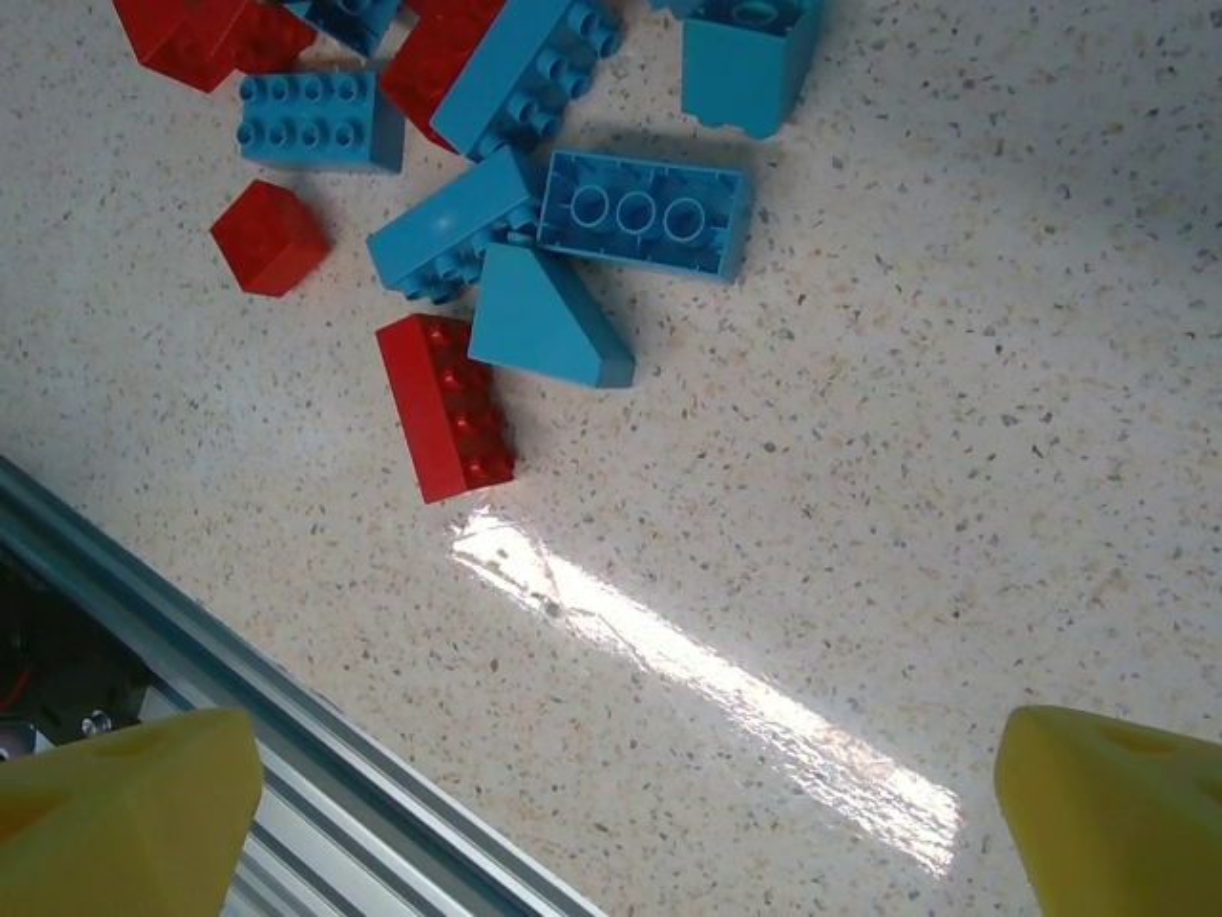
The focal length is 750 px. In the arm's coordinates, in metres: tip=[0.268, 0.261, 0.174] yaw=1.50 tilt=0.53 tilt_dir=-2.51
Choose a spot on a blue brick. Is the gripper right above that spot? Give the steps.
Blue brick: pixel (541, 48)
Spot straight below the gripper: (800, 542)
Gap right in the image: about -0.074 m
Gap up in the image: about 0.157 m
Image right, in the arm's axes = (cos(yaw), sin(yaw)) = (cos(1.50), sin(1.50)) = (0.071, 0.997)
Image up, in the arm's axes = (-sin(yaw), cos(yaw)) = (-0.997, 0.071)
Move = gap right * image right + gap up * image up = -0.074 * (0.071, 0.997) + 0.157 * (-0.997, 0.071) = (-0.162, -0.063) m
Goal = tip + move = (0.268, 0.261) + (-0.162, -0.063) = (0.106, 0.198) m
Length of the move = sqrt((-0.162)^2 + (-0.063)^2) = 0.174 m
Lined up (within 0.02 m)? 0.174 >= 0.02, so no
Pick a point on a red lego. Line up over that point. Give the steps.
Red lego: pixel (451, 421)
Spot straight below the gripper: (800, 542)
Gap right in the image: about -0.112 m
Gap up in the image: about 0.041 m
Image right, in the arm's axes = (cos(yaw), sin(yaw)) = (cos(1.50), sin(1.50)) = (0.071, 0.997)
Image up, in the arm's axes = (-sin(yaw), cos(yaw)) = (-0.997, 0.071)
Move = gap right * image right + gap up * image up = -0.112 * (0.071, 0.997) + 0.041 * (-0.997, 0.071) = (-0.049, -0.109) m
Goal = tip + move = (0.268, 0.261) + (-0.049, -0.109) = (0.219, 0.152) m
Length of the move = sqrt((-0.049)^2 + (-0.109)^2) = 0.120 m
Lined up already (within 0.02 m)? 0.120 >= 0.02, so no
